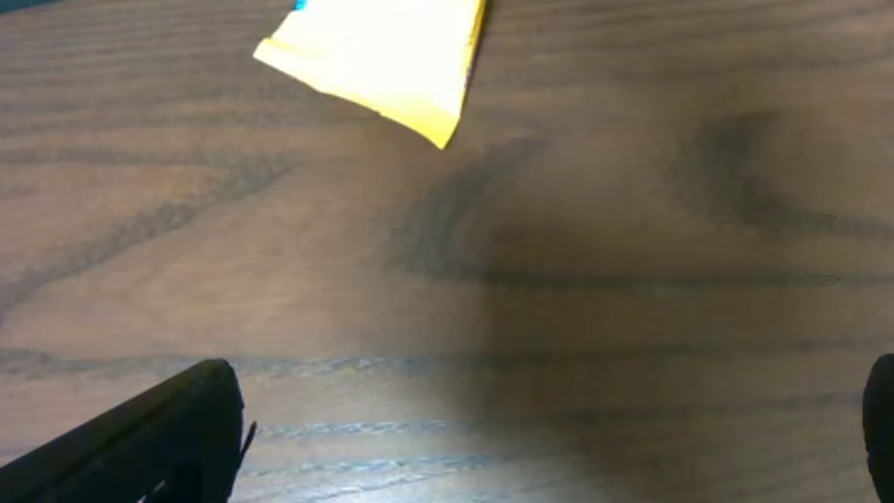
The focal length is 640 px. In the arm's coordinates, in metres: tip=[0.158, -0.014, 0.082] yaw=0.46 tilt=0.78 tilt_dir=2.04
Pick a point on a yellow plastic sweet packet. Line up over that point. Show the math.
Yellow plastic sweet packet: at (376, 38)
Where the gripper would land: (545, 409)
Error right in the image ~ -0.055 m
Error up in the image ~ 0.111 m
Image right, in the arm's axes = (cos(yaw), sin(yaw)) = (cos(0.46), sin(0.46)) = (0.896, 0.444)
Image up, in the arm's axes = (-sin(yaw), cos(yaw)) = (-0.444, 0.896)
Move = error right * image right + error up * image up = -0.055 * (0.896, 0.444) + 0.111 * (-0.444, 0.896) = (-0.099, 0.075) m
New position = tip + move = (0.158, -0.014) + (-0.099, 0.075) = (0.059, 0.061) m
Length of the move = sqrt((-0.099)**2 + 0.075**2) = 0.124 m
Already lined up (within 0.02 m)? 0.124 >= 0.02, so no
